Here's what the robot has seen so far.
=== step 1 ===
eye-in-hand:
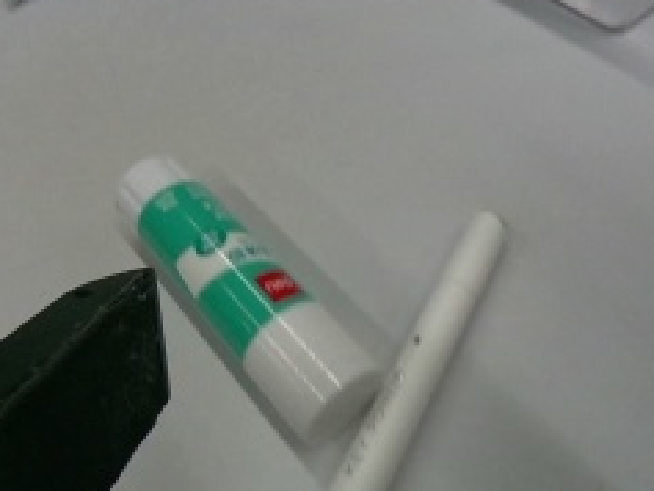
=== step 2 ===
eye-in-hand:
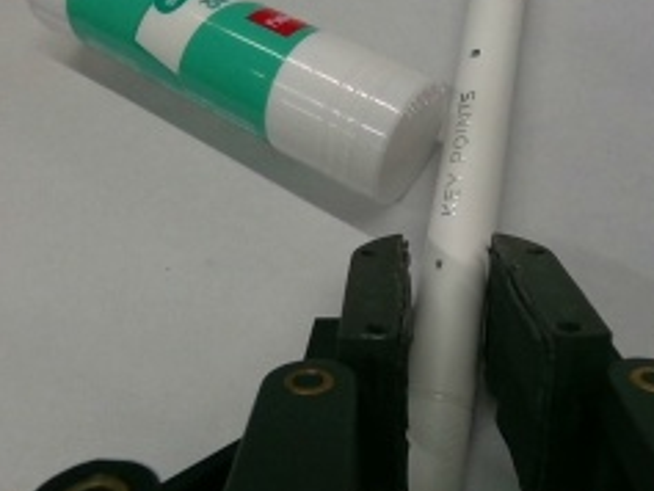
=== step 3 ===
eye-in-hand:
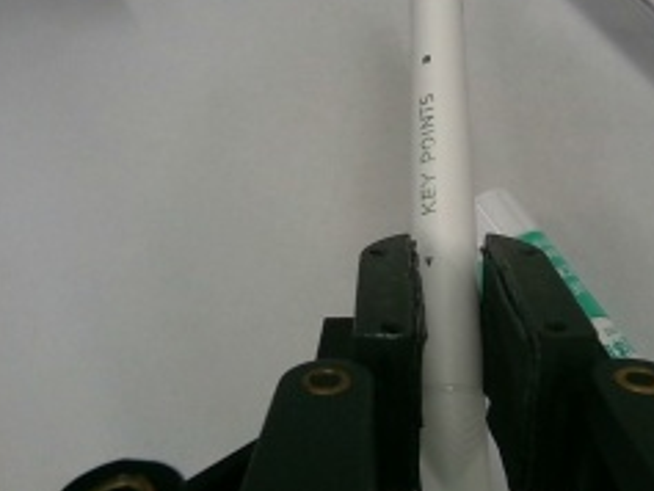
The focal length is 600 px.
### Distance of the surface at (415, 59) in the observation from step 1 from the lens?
9.2 inches

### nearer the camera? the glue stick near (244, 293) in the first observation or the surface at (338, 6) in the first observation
the glue stick near (244, 293) in the first observation

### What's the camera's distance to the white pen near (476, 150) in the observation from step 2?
3.8 inches

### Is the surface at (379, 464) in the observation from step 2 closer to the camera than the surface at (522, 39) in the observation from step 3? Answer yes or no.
yes

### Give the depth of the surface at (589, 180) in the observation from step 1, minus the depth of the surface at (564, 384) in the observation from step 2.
4.9 inches

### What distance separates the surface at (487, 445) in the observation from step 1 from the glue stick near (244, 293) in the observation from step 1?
2.9 inches

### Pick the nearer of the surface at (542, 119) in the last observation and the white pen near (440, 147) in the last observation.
the white pen near (440, 147) in the last observation

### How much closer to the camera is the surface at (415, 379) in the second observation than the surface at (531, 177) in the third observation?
3.4 inches

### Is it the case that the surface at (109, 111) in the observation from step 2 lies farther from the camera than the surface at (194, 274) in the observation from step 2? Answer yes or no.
yes

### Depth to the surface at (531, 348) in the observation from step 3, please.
2.7 inches

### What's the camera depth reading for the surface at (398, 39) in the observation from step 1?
9.5 inches

